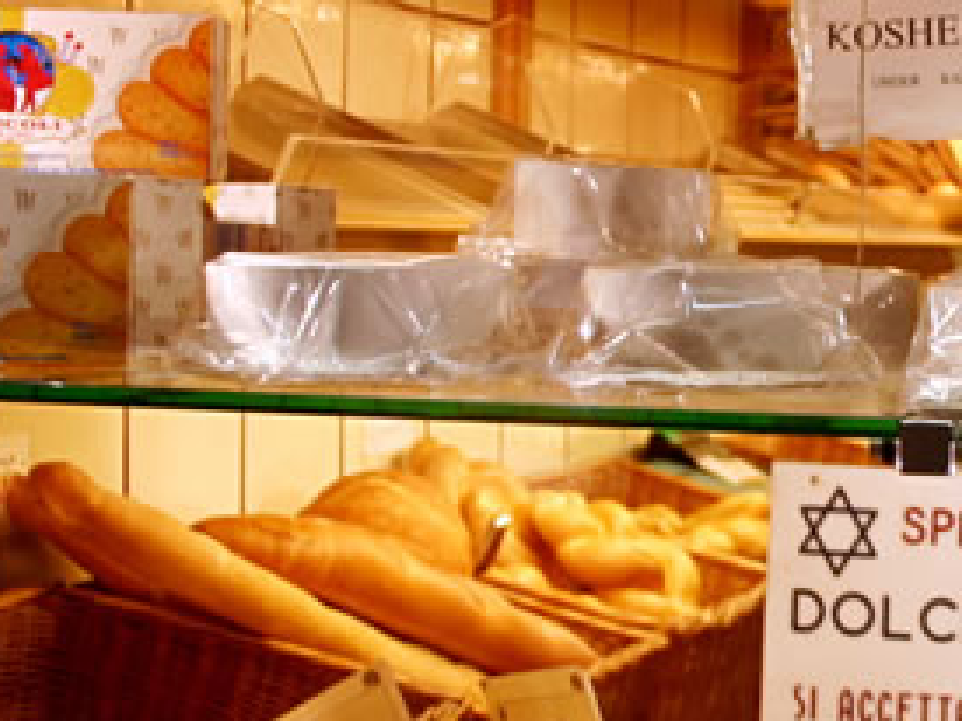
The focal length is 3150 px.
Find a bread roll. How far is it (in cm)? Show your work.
Position in the image: (204, 575)
Opposite edges: (8, 488), (474, 687)
Apparent span = √((474 − 8)² + (687 − 488)²) = 507 px
Physical span ≈ 37.6 cm
Distance = focal length × physical span / apparent span = 3150 × 37.6 / 507 = 233.6 cm
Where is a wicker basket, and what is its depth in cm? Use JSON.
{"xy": [645, 698], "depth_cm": 255.5}
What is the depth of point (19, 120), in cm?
191.9
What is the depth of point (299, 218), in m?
2.01
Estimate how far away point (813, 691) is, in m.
1.66
